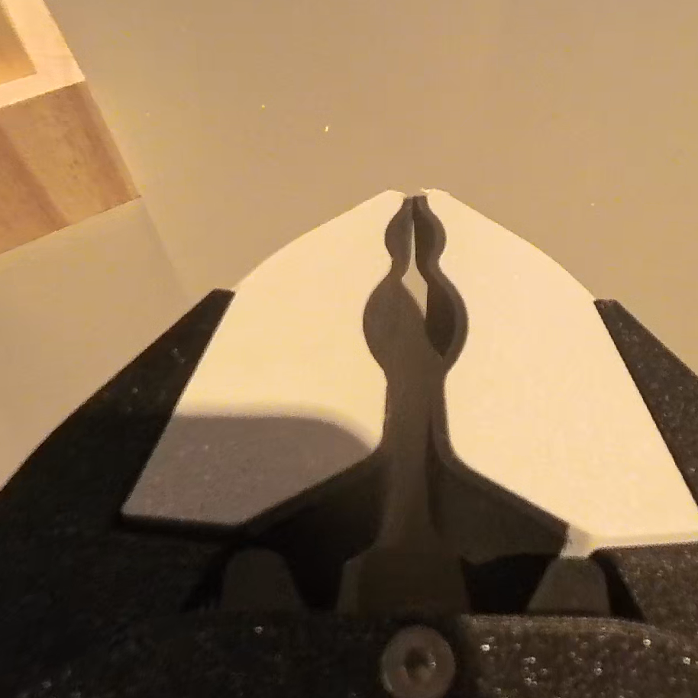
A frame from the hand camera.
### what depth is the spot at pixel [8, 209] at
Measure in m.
Close to 0.170 meters.

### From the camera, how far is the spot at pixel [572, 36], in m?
Roughly 0.223 meters.

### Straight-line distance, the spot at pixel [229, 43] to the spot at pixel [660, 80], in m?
~0.168 meters

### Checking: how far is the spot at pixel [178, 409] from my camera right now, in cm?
7.9 centimeters or so.

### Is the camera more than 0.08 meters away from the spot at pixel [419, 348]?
yep

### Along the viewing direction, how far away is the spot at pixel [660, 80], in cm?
21.6 centimeters, roughly.

